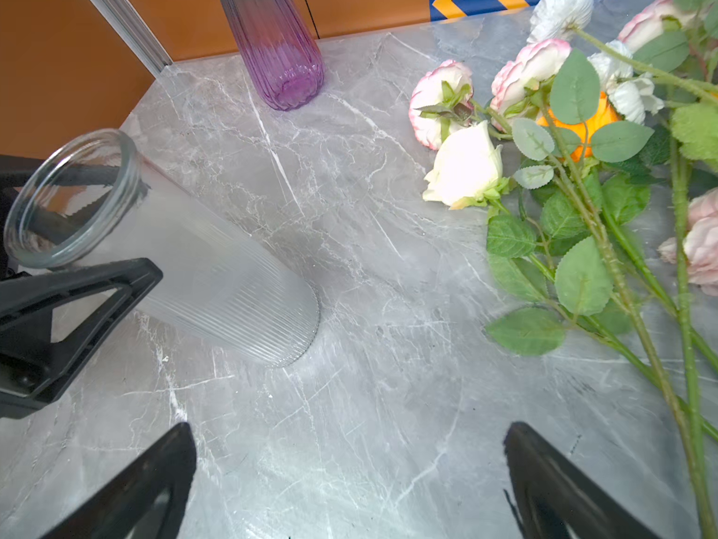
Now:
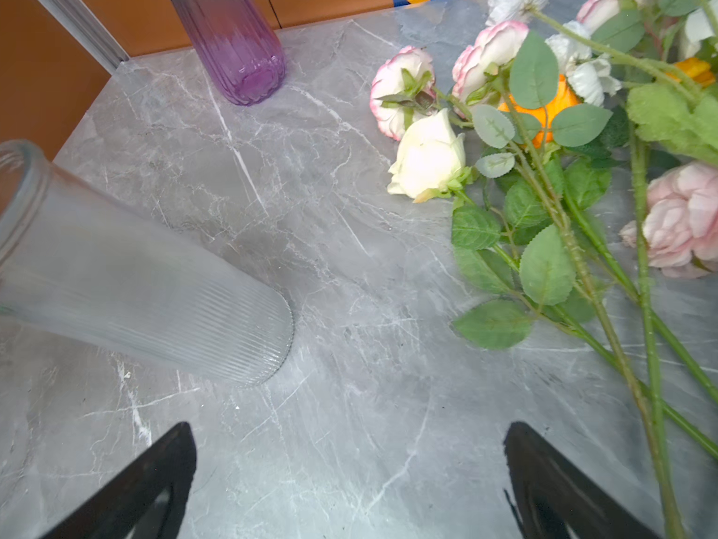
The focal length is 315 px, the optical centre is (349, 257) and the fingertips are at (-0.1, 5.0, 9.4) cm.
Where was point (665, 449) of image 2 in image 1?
[702, 464]
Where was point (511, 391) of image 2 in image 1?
[543, 397]
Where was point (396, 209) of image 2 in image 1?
[430, 215]
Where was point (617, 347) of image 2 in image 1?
[655, 361]
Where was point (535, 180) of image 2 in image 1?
[574, 193]
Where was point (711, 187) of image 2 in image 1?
out of view
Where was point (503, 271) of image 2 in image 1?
[537, 280]
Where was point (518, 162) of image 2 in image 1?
[557, 175]
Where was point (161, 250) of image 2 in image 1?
[220, 242]
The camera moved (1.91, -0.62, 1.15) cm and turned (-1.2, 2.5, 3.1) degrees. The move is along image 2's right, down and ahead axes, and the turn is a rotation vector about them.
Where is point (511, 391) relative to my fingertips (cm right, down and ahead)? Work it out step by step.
Same point in image 1: (543, 397)
Lens distortion: small
Without the rotation = (543, 397) rotated by (1.2, -2.5, -3.1) degrees = (530, 376)
Disparity in x = 530 − 511 = 19 px
Pixels from centre = 530 − 349 = 181 px
Depth = (focal length × move right − pixels from centre × move ahead) ÷ disparity = (315 × 1.91 − 181 × 1.15) ÷ 19 = (601.65 − 208.15) ÷ 19 = 393.5 ÷ 19 = 20.7 cm
Right of the camera ≈ 10.7 cm
Down from the camera ≈ 8.2 cm
From the fingertips = (right, down, depth) − fingertips = (10.7, 8.2, 20.7) − (-0.1, 5.0, 9.4) = (10.8, 3.2, 11.3) cm
Would closing now pinch that exact spot? no
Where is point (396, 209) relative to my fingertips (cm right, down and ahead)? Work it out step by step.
Same point in image 1: (430, 215)
Lens distortion: small
Without the rotation = (430, 215) rotated by (1.2, -2.5, -3.1) degrees = (413, 205)
Disparity in x = 413 − 396 = 17 px
Pixels from centre = 413 − 349 = 64 px
Depth = (focal length × move right − pixels from centre × move ahead) ÷ disparity = (315 × 1.91 − 64 × 1.15) ÷ 17 = (601.65 − 73.6) ÷ 17 = 528.05 ÷ 17 = 31.1 cm
Right of the camera ≈ 4.6 cm
Down from the camera ≈ -4.5 cm
From the fingertips = (right, down, depth) − fingertips = (4.6, -4.5, 31.1) − (-0.1, 5.0, 9.4) = (4.7, -9.5, 21.7) cm
Would closing now pinch that exact spot? no
